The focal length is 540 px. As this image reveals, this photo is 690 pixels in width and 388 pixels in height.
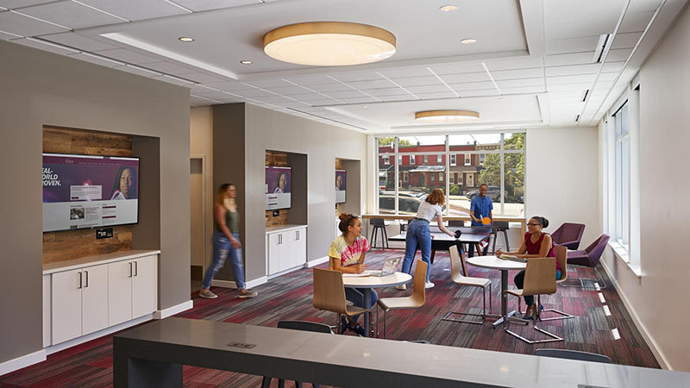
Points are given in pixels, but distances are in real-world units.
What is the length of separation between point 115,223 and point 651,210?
596 centimetres

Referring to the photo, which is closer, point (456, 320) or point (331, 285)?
point (331, 285)

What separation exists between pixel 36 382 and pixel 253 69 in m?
4.00

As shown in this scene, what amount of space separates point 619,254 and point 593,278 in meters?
1.91

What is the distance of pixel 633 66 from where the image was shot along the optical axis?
6.08 metres

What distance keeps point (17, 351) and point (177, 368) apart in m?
3.21

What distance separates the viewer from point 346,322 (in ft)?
19.7

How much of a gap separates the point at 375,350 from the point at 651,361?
426 cm

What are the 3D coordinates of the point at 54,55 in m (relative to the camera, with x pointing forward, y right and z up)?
(5.40, -2.93, 1.40)

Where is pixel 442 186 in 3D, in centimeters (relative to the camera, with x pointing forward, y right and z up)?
(1452, 266, 20)

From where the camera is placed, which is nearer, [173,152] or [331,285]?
[331,285]

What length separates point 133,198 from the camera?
267 inches

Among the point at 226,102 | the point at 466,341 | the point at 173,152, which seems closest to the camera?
the point at 466,341

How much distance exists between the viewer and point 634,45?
513 centimetres

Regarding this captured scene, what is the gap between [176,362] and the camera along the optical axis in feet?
7.48

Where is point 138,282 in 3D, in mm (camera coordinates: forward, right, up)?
(6449, -2489, -1065)

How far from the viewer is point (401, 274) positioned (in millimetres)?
5574

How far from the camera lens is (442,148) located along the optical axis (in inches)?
571

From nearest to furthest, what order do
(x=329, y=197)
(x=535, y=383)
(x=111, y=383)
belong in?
(x=535, y=383), (x=111, y=383), (x=329, y=197)

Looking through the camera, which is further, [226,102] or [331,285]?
[226,102]

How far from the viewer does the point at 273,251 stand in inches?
376

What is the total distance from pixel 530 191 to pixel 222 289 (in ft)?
27.0

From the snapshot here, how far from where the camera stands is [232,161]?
8.72 meters
